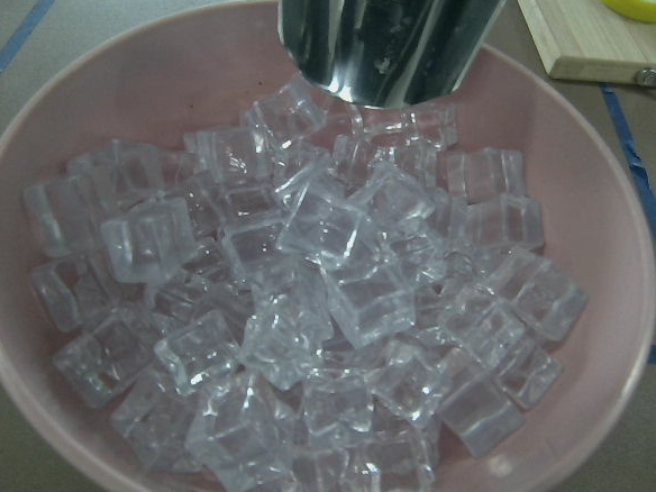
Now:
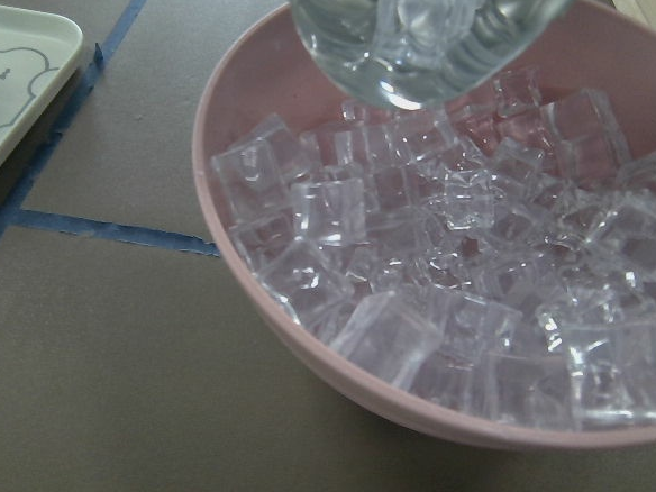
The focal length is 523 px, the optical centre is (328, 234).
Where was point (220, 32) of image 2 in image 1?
hidden
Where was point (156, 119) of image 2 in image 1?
hidden
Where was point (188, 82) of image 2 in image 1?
hidden
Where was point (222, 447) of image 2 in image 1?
out of view
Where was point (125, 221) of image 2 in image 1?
out of view
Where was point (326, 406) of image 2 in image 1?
hidden
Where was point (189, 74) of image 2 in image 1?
hidden
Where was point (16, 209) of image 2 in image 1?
out of view
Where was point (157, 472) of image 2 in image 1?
out of view
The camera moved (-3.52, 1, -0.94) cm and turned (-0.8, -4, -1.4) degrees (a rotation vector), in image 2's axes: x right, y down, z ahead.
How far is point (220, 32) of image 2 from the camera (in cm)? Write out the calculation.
In image 1: hidden, so can't triangulate
Depth ≈ 35.8 cm
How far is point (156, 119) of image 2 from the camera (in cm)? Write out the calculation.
In image 1: hidden, so can't triangulate
Depth ≈ 30.7 cm
